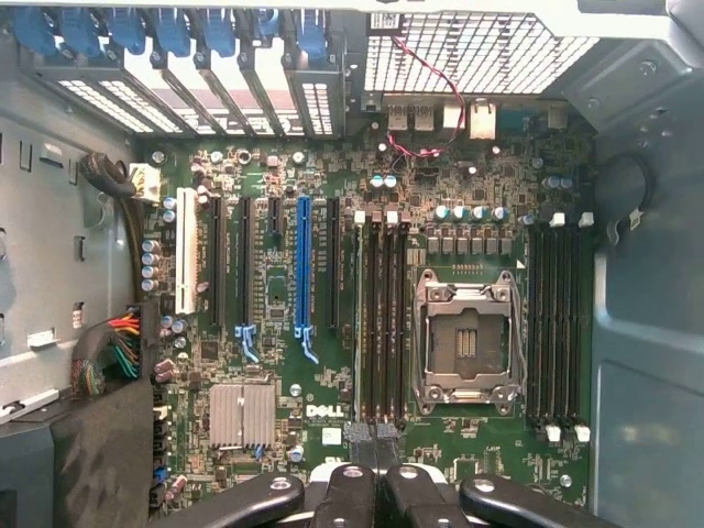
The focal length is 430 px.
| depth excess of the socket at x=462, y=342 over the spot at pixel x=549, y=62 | 8 cm |
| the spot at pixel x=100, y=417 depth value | 23 cm |
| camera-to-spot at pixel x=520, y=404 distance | 31 cm |
